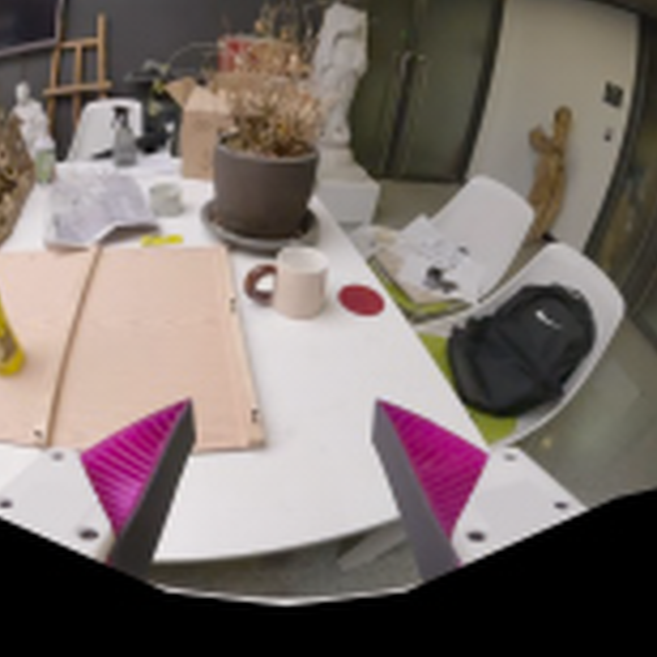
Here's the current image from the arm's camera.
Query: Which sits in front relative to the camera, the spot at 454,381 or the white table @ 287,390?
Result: white table @ 287,390
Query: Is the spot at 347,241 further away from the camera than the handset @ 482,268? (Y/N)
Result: Not in frame
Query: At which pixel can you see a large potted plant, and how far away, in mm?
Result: 262,185, 672 mm
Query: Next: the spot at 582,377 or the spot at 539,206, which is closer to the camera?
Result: spot at 582,377
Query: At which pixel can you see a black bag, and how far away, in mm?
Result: 522,347, 922 mm
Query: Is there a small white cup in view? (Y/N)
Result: Y
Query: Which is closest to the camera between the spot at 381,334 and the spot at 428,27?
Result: spot at 381,334
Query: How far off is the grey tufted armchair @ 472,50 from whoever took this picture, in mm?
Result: Not in the image
